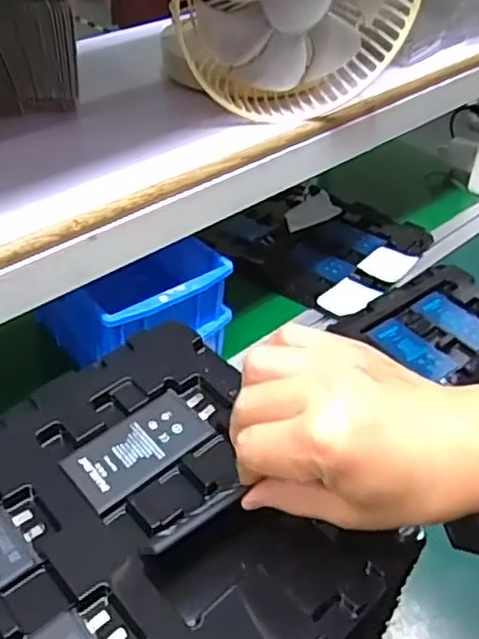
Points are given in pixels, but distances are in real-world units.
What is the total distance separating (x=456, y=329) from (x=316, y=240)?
0.716 ft

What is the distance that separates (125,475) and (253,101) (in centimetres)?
34.5

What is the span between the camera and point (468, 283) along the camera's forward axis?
72.0cm

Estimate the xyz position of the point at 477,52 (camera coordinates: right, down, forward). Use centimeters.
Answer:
(25.7, -28.9, 70.1)

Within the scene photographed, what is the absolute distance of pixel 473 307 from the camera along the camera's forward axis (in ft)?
2.29

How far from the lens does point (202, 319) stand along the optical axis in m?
0.59

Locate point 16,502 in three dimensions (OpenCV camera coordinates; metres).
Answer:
(-0.123, 0.101, 0.357)

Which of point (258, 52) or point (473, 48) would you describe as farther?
point (473, 48)

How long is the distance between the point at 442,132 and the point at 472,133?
4.4cm

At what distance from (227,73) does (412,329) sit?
305 millimetres

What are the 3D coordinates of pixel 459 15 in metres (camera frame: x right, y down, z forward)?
(0.233, -0.323, 0.685)

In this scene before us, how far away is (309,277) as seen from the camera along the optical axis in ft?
2.46

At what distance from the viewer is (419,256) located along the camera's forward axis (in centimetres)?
78.2

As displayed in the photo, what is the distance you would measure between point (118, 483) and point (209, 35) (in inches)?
14.48

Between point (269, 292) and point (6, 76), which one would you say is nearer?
point (6, 76)

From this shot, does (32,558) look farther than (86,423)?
No

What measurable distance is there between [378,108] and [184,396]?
0.35 m

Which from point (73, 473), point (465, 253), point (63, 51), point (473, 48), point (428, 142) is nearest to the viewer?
point (73, 473)

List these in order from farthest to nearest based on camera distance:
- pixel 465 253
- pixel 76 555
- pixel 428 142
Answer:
pixel 428 142, pixel 465 253, pixel 76 555

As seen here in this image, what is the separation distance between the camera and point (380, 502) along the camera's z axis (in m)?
0.28

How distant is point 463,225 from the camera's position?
2.794 ft

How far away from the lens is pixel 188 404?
1.344ft

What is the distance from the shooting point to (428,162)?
97.8 centimetres
